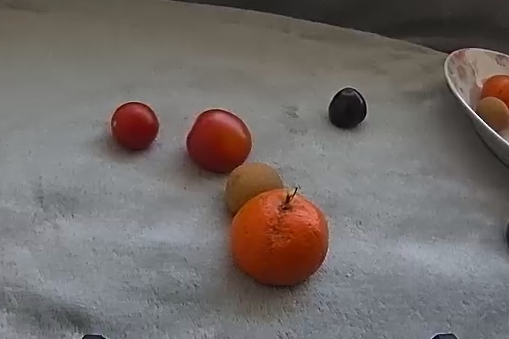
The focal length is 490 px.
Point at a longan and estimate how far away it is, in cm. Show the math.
Pixel: (252, 185)
Opposite edges: (223, 198), (275, 169)
Span in the image = sqrt((275 - 223)^2 + (198 - 169)^2) = 60 px
Actual span ≈ 2.8 cm
Depth = focal length * actual span / span in the image = 490 * 2.8 / 60 = 22.9 cm
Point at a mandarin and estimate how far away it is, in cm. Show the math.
Pixel: (280, 238)
Opposite edges: (229, 237), (329, 237)
Span in the image = 329 - 229 = 100 px
Actual span ≈ 4.1 cm
Depth = focal length * actual span / span in the image = 490 * 4.1 / 100 = 20.1 cm
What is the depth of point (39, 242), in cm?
19.0
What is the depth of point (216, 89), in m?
0.300
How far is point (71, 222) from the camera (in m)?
0.202
